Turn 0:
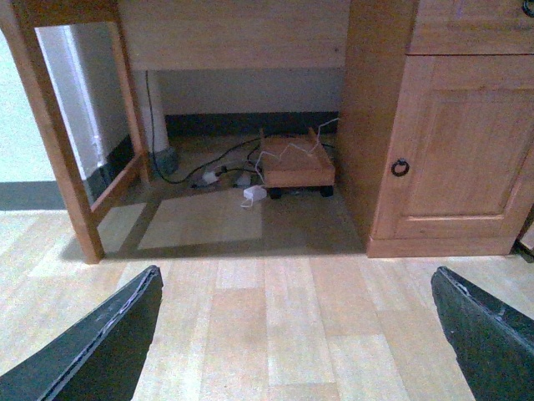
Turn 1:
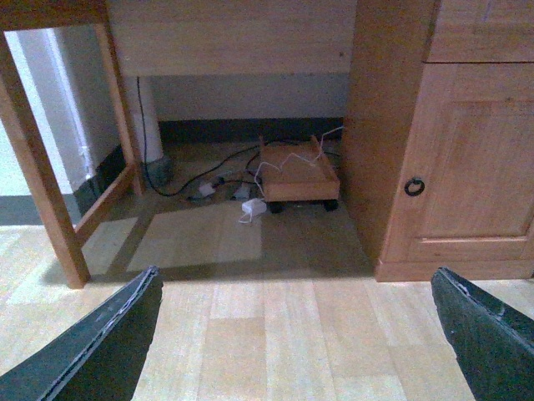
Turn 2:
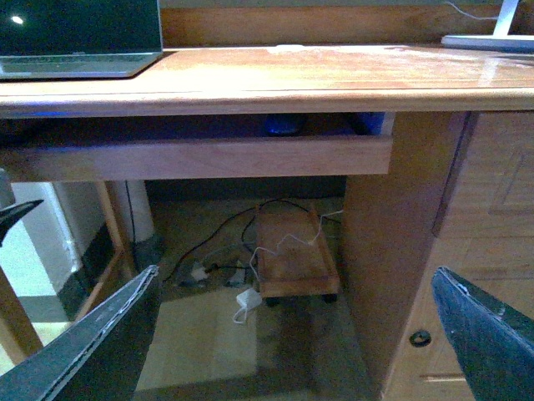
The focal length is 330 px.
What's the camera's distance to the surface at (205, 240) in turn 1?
1.01 m.

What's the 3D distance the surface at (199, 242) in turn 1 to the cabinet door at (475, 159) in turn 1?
0.74 m.

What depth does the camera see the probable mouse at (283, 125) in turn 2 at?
0.41 m.

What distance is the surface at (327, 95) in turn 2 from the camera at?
0.37 m.

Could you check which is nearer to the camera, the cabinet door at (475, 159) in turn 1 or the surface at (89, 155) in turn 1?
The cabinet door at (475, 159) in turn 1.

